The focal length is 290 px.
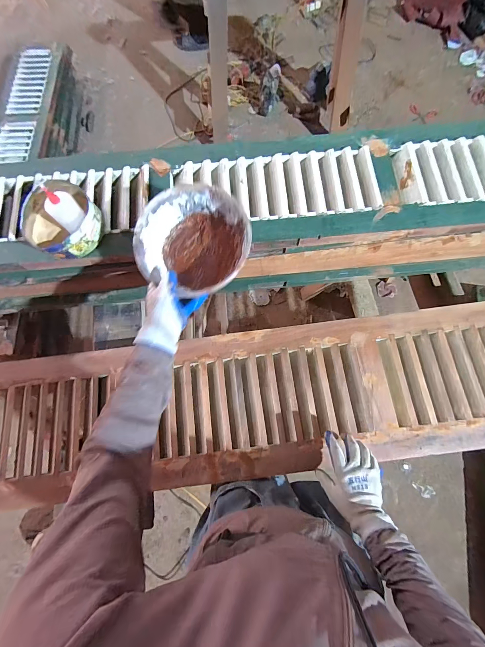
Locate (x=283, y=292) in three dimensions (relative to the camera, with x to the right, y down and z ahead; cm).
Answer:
(21.2, -15.7, 149.5)

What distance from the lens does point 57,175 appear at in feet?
2.284

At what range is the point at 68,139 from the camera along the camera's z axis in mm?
1736

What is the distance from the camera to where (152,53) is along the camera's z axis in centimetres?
183.6

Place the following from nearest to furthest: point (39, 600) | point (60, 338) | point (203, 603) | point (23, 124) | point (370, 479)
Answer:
1. point (39, 600)
2. point (203, 603)
3. point (370, 479)
4. point (60, 338)
5. point (23, 124)

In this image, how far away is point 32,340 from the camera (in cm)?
128.0

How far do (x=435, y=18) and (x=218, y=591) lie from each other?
2.858 metres

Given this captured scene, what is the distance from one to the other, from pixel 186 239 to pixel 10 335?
1083 mm

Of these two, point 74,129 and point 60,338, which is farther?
point 74,129

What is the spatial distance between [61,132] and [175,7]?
1.036 meters

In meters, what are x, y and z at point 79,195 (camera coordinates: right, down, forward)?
(-0.362, -0.284, 0.651)

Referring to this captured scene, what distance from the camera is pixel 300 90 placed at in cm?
174.3

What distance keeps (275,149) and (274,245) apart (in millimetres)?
242

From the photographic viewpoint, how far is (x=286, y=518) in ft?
1.442

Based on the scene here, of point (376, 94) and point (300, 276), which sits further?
point (376, 94)

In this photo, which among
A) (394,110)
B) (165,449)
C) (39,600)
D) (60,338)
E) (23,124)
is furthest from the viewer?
(394,110)

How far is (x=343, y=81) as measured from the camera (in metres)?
1.359

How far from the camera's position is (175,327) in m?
0.470

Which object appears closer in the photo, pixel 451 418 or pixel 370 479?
pixel 370 479

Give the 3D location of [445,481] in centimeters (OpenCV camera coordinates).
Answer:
(89.4, 69.7, 124.8)

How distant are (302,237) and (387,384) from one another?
0.395 meters

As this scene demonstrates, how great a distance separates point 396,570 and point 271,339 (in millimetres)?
463

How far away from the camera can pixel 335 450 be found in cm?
54.6
